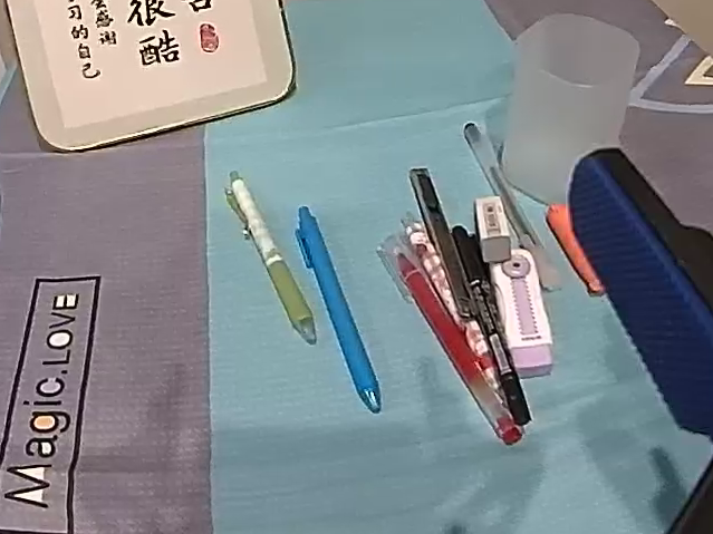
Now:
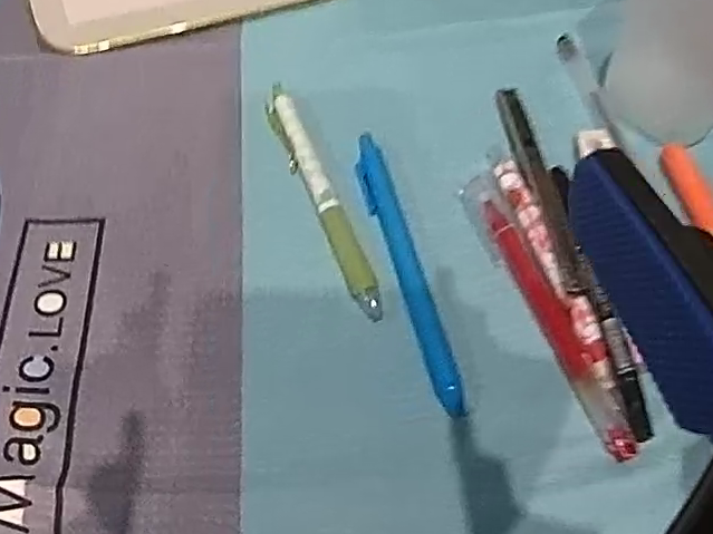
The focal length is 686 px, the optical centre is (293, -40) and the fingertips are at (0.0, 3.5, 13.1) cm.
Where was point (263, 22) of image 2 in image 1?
[223, 123]
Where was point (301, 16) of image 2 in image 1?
[253, 117]
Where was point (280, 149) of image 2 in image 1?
[236, 220]
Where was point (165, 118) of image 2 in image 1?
[145, 198]
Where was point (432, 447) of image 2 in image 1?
[360, 436]
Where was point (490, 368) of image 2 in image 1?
[402, 376]
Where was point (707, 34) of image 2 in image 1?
[583, 116]
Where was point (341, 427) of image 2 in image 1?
[288, 421]
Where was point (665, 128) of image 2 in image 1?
[550, 193]
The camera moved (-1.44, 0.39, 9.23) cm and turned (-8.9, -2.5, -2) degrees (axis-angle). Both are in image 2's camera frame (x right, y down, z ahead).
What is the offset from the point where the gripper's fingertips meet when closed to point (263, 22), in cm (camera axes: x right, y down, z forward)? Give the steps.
Match in image 1: (223, 123)
Lens distortion: too large to triangulate
Depth: about 39.3 cm
Right of the camera = (x - centre x) * depth / focal length = (263 - 293) * 39.3 / 686 = -1.7 cm
Down from the camera = (y - centre y) * depth / focal length = (22 - (-40)) * 39.3 / 686 = 3.6 cm
From the fingertips = (right, down, depth) - fingertips = (-1.7, 3.6, 39.3) - (0.0, 3.5, 13.1) = (-1.7, 0.1, 26.2) cm
If I closed now, would that point be between the fingertips? no
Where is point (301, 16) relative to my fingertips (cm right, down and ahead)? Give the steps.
Match in image 1: (253, 117)
Lens distortion: too large to triangulate
Depth: about 39.6 cm
Right of the camera = (x - centre x) * depth / focal length = (301 - 293) * 39.6 / 686 = 0.5 cm
Down from the camera = (y - centre y) * depth / focal length = (16 - (-40)) * 39.6 / 686 = 3.2 cm
From the fingertips = (right, down, depth) - fingertips = (0.5, 3.2, 39.6) - (0.0, 3.5, 13.1) = (0.5, -0.3, 26.5) cm
If I closed now, would that point be between the fingertips? no
